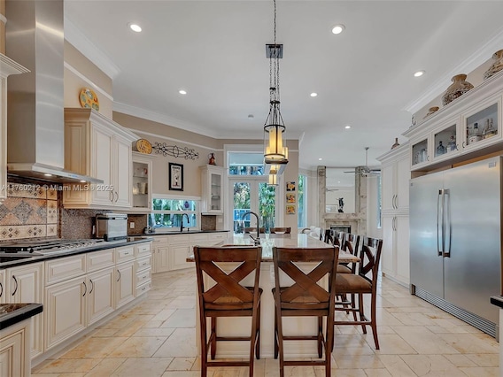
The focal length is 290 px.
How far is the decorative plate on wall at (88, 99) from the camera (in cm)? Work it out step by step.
Opposite edges: (88, 88), (88, 108)
Physical size ≈ 24.3 cm
Apparent size = 108 − 88 = 20 px
Depth = focal length × physical size ÷ apparent size = 290 × 24.3 ÷ 20 = 352.4 cm
